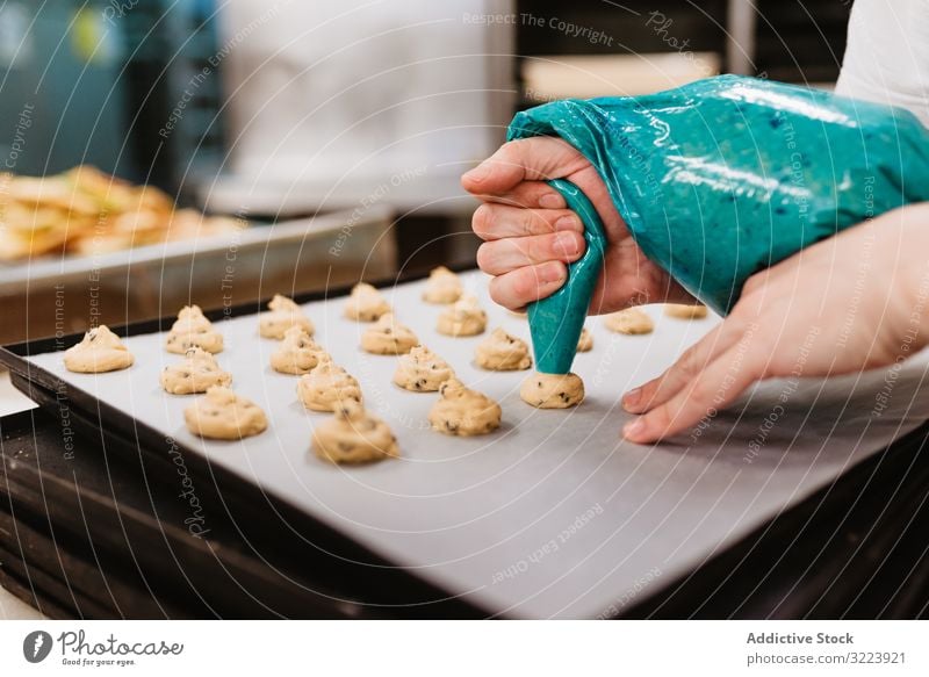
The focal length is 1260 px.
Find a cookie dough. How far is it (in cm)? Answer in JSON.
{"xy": [353, 437], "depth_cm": 65.5}
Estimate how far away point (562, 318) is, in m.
0.693
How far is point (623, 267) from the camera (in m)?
0.729
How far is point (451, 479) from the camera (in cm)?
64.3
